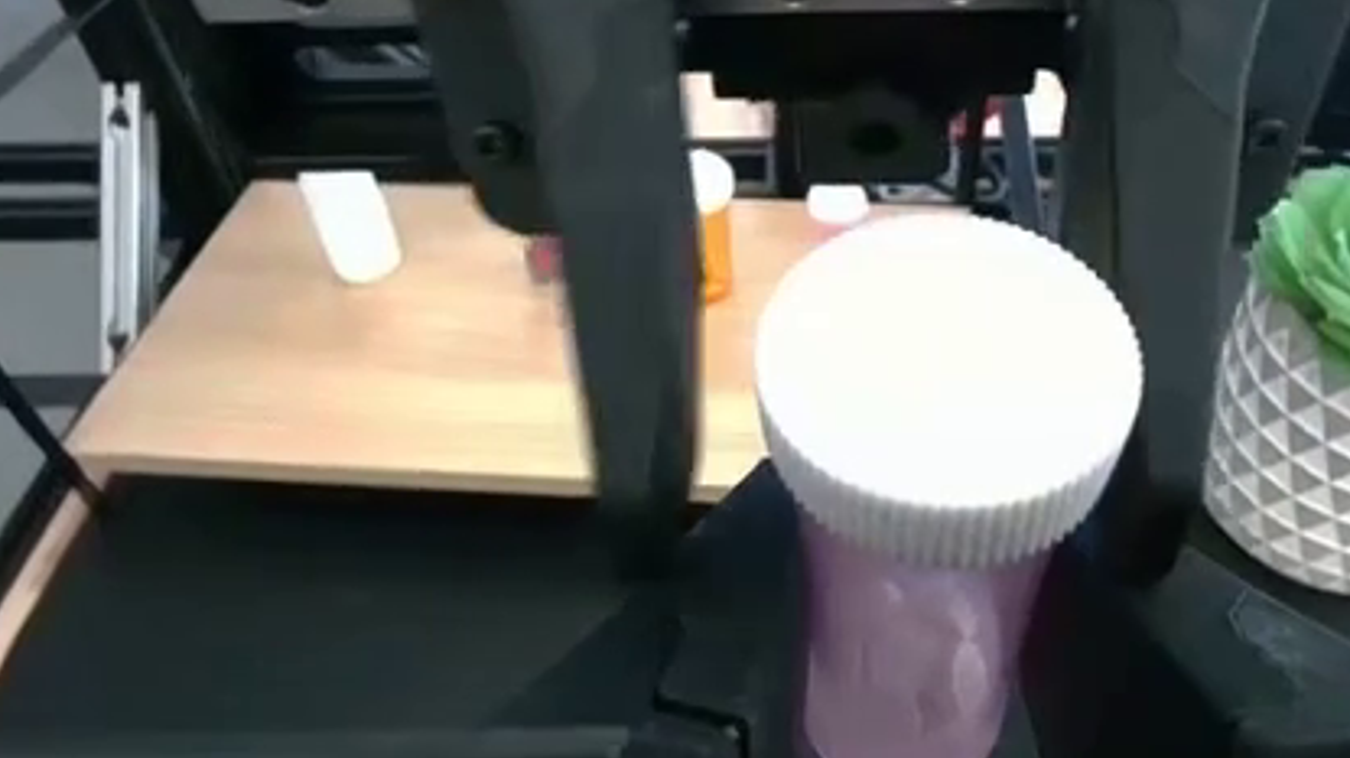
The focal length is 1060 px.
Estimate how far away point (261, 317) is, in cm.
51.4
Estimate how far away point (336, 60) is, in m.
0.15
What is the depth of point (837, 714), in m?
0.09
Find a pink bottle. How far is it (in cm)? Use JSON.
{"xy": [948, 346], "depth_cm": 7.2}
